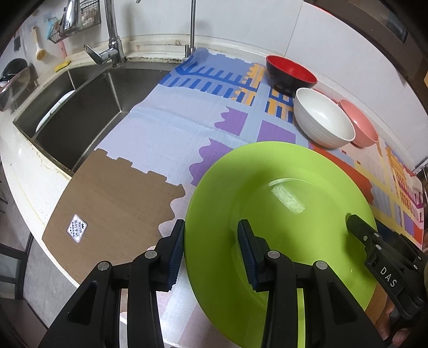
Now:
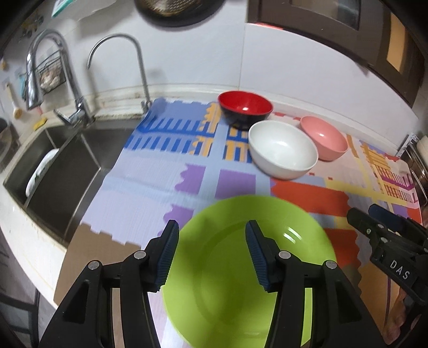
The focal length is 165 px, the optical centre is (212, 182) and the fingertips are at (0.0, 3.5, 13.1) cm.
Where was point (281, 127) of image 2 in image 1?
[324, 100]
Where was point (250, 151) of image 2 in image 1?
[292, 111]
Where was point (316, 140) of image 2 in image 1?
[353, 122]
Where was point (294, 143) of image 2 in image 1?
[333, 117]
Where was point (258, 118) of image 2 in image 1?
[303, 85]
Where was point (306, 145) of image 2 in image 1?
[345, 123]
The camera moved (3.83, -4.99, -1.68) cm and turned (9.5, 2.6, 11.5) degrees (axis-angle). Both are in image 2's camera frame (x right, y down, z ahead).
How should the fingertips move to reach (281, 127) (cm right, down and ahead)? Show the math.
Match in image 1: (324, 100)
Lens distortion: too large to triangulate
Estimated depth ≈ 28.7 cm
Right of the camera ≈ 13.3 cm
Down from the camera ≈ -10.5 cm
From the fingertips = (right, down, depth) − fingertips = (13.3, -10.5, 28.7) − (0.0, 3.5, 13.1) = (13.3, -14.0, 15.6) cm
Would the fingertips close on that exact spot? no
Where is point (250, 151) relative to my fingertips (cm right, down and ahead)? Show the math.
Match in image 1: (292, 111)
Lens distortion: too large to triangulate
Estimated depth ≈ 26.6 cm
Right of the camera ≈ 6.3 cm
Down from the camera ≈ -5.1 cm
From the fingertips = (right, down, depth) − fingertips = (6.3, -5.1, 26.6) − (0.0, 3.5, 13.1) = (6.3, -8.6, 13.5) cm
Would the fingertips close on that exact spot? no
